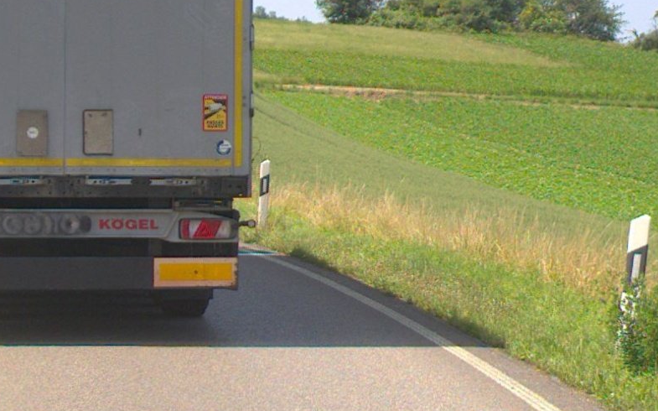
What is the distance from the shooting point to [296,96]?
1893 cm

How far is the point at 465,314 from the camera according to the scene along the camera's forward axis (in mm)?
22850

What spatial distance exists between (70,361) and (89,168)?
136cm

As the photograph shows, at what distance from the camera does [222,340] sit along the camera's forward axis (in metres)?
19.8

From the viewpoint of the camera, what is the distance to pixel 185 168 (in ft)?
61.6

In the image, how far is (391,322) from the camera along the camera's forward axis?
21929mm

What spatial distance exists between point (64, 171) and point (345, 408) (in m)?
3.94

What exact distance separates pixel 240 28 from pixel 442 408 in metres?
4.19

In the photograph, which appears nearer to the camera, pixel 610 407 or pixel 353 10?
pixel 610 407

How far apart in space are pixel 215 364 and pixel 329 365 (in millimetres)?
739

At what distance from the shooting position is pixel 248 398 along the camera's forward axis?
15.9m

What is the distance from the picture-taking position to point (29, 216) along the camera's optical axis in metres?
18.8

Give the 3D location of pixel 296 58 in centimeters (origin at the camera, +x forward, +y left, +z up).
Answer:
(1868, 21, 95)

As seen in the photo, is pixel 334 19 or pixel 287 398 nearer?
pixel 287 398

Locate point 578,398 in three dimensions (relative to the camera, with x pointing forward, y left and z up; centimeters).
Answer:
(1608, -140, -107)

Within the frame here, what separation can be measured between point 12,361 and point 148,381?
4.81 ft

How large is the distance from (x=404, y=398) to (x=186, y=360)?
2772 mm

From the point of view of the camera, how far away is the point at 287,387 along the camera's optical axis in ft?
53.9

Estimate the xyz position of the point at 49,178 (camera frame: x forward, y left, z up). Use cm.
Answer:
(1871, 182, 18)

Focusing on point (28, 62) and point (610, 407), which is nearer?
point (610, 407)

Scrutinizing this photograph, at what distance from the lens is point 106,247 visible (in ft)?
70.1
